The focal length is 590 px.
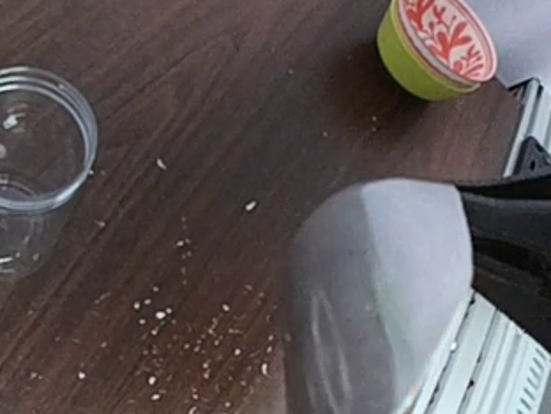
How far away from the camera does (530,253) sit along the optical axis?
7.40 inches

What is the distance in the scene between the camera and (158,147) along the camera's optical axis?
394 mm

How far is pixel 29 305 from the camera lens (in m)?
0.313

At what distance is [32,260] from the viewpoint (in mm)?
316

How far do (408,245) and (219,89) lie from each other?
0.334 metres

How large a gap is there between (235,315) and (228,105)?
15.8cm

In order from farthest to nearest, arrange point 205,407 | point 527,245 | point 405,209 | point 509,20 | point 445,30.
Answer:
point 509,20, point 445,30, point 205,407, point 527,245, point 405,209

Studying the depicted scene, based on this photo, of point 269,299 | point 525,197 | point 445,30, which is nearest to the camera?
point 525,197

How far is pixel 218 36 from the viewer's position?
0.459 metres

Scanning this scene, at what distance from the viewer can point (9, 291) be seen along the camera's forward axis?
31.0cm

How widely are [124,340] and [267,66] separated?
250 millimetres

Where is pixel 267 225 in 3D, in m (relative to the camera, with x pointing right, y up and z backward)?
(-0.006, -0.013, -0.414)

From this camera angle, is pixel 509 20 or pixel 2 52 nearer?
pixel 2 52

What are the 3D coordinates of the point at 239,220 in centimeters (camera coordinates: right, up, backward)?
(-2.5, -0.9, -40.4)

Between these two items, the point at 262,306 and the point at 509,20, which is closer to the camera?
the point at 262,306

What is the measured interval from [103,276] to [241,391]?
0.363 ft

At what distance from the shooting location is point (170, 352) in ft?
1.130

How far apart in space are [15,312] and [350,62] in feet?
1.176

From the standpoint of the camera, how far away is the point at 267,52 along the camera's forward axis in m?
0.479

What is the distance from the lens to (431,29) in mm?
554

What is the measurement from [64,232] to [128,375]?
93 mm

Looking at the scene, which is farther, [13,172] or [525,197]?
[13,172]

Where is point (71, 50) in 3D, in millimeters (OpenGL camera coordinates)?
(-141, 109, -388)
